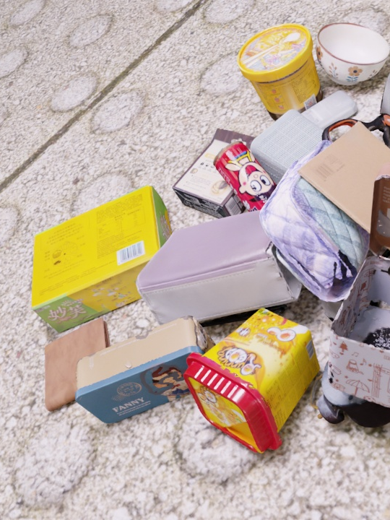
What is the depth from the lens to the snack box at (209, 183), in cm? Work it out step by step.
Edge pixels: (219, 128), (219, 218)
Actual size parallel to the image plane ≈ 13.6 cm
Size in pixels = 218 - 128 = 90 px
Focal length ≈ 660 px
Distance = focal length * actual size / size in pixels = 660 * 13.6 / 90 = 99.7 cm
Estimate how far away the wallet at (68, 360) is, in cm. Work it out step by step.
Edge pixels: (101, 318), (45, 407)
Actual size parallel to the image plane ≈ 14.6 cm
Size in pixels = sqrt((101 - 45)^2 + (407 - 318)^2) = 105 px
Distance = focal length * actual size / size in pixels = 660 * 14.6 / 105 = 91.8 cm
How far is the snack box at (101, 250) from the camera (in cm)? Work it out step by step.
Edge pixels: (31, 291), (172, 232)
Actual size parallel to the image plane ≈ 22.8 cm
Size in pixels = sqrt((172 - 31)^2 + (291 - 232)^2) = 153 px
Distance = focal length * actual size / size in pixels = 660 * 22.8 / 153 = 98.4 cm
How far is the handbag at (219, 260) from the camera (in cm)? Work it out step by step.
Edge pixels: (136, 286), (275, 256)
Actual size parallel to the image plane ≈ 18.3 cm
Size in pixels = sqrt((275 - 136)^2 + (286 - 256)^2) = 142 px
Distance = focal length * actual size / size in pixels = 660 * 18.3 / 142 = 85.1 cm
